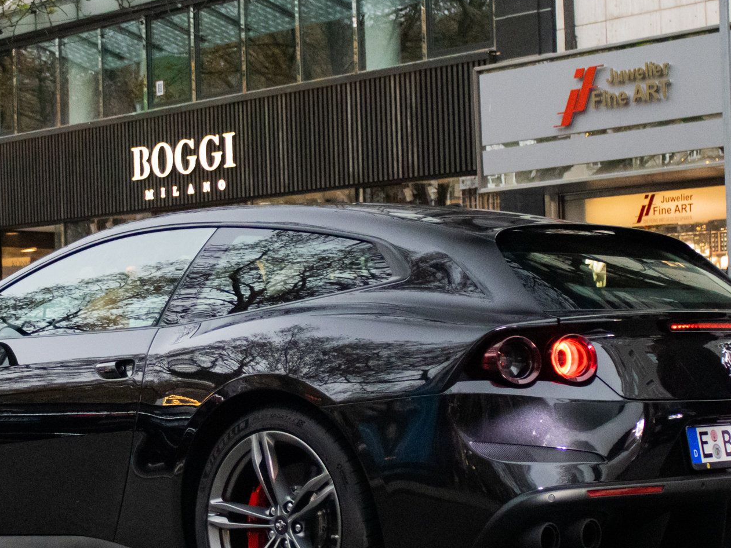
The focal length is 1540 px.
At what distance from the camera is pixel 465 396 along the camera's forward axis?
4493 millimetres

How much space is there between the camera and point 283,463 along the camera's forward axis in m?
4.89

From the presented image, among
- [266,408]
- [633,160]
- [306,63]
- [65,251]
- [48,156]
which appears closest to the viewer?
[266,408]

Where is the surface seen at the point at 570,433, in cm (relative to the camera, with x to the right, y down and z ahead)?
(59, 46, 447)

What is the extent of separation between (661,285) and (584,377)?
28.7 inches

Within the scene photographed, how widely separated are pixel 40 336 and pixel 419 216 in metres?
1.55

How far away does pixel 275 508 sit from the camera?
4834 millimetres

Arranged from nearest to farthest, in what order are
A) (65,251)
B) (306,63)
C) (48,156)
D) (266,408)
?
1. (266,408)
2. (65,251)
3. (306,63)
4. (48,156)

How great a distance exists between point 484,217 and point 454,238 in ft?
1.04

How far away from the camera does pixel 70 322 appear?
5.65 m

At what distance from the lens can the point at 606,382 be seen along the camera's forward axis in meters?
4.57

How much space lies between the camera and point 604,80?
61.7 feet

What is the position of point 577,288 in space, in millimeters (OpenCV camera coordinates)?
(653, 46, 4840)

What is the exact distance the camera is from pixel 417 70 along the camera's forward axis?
69.8ft

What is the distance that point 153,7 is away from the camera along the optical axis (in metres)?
25.3

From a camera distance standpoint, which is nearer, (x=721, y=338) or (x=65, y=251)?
(x=721, y=338)

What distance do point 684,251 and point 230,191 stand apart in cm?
1855

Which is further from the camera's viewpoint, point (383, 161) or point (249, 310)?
point (383, 161)

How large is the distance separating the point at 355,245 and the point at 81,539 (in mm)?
1423

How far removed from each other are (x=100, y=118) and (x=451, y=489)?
22.7m

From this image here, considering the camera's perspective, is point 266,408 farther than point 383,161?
No

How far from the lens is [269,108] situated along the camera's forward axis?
921 inches

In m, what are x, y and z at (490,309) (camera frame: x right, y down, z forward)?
(0.37, 0.10, 4.63)
